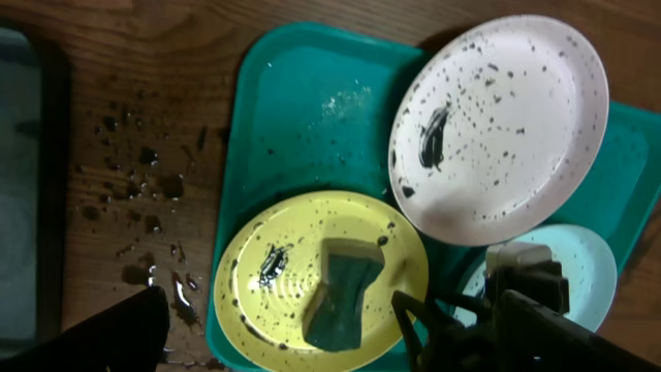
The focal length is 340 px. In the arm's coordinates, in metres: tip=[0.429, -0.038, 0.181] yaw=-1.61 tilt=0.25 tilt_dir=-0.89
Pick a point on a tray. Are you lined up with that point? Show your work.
Tray: pixel (322, 75)
Going straight down, the gripper lands at: (285, 163)
Gap right in the image ≈ 0.029 m
Gap up in the image ≈ 0.068 m
Image right, in the arm's axes = (cos(yaw), sin(yaw)) = (cos(-1.61), sin(-1.61)) = (-0.039, -0.999)
Image up, in the arm's axes = (-sin(yaw), cos(yaw)) = (0.999, -0.039)
Move = gap right · image right + gap up · image up = 0.029 · (-0.039, -0.999) + 0.068 · (0.999, -0.039) = (0.067, -0.032) m
Target = tip + move = (0.429, -0.038) + (0.067, -0.032) = (0.496, -0.070) m
Length of the move = √(0.067² + (-0.032)²) = 0.074 m
Lined up (within 0.02 m)? 0.074 ≥ 0.02, so no
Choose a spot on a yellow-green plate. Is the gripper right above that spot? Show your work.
Yellow-green plate: pixel (260, 309)
Going straight down, the gripper lands at: (285, 163)
Gap right in the image ≈ -0.027 m
Gap up in the image ≈ -0.134 m
Image right, in the arm's axes = (cos(yaw), sin(yaw)) = (cos(-1.61), sin(-1.61)) = (-0.039, -0.999)
Image up, in the arm's axes = (-sin(yaw), cos(yaw)) = (0.999, -0.039)
Move = gap right · image right + gap up · image up = -0.027 · (-0.039, -0.999) + (-0.134) · (0.999, -0.039) = (-0.133, 0.032) m
Target = tip + move = (0.429, -0.038) + (-0.133, 0.032) = (0.296, -0.006) m
Length of the move = √((-0.133)² + 0.032²) = 0.137 m
Lined up (within 0.02 m)? 0.137 ≥ 0.02, so no
